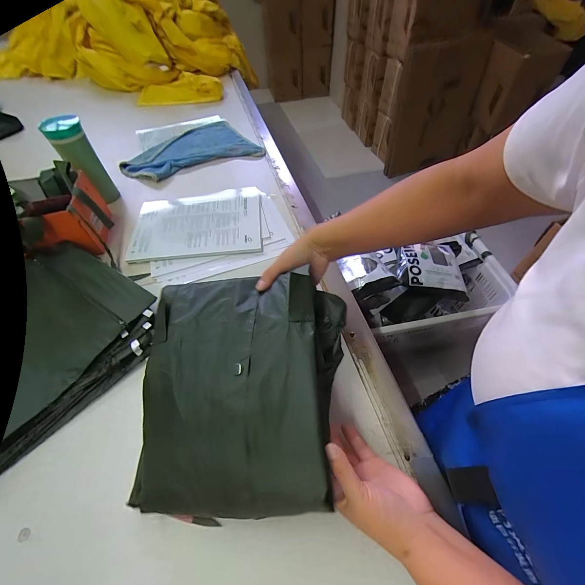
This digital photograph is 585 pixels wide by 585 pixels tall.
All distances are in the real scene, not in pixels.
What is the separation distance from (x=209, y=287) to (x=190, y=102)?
3.389 feet

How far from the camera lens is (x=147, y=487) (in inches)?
13.30

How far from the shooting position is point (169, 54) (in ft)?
3.719

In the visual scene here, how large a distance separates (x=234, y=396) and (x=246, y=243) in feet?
1.208

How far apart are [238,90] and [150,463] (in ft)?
4.074

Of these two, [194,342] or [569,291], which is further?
[194,342]

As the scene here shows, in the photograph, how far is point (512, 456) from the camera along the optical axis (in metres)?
0.179

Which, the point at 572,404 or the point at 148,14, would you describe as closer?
the point at 572,404

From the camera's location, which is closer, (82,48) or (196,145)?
(196,145)

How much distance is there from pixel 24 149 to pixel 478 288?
1.858m

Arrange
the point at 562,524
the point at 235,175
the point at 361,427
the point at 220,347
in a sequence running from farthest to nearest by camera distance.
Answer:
1. the point at 235,175
2. the point at 361,427
3. the point at 220,347
4. the point at 562,524

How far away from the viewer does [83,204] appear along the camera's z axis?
572mm

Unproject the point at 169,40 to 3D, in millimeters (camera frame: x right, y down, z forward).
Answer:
(-468, -963, 1104)

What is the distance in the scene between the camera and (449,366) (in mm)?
1321

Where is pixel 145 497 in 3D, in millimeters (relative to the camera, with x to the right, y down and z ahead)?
(-172, 240, 337)

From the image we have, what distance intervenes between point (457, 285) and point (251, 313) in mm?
899

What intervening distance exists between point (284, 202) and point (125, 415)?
1.788ft

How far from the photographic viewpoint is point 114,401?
437 millimetres

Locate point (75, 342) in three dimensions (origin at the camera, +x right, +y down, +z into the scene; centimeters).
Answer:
(-35.8, 8.2, 47.7)

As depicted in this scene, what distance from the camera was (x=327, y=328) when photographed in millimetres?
387

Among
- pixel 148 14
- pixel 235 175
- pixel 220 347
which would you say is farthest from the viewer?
pixel 148 14

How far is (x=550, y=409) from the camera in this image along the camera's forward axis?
0.161 m

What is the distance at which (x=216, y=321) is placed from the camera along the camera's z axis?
1.265ft
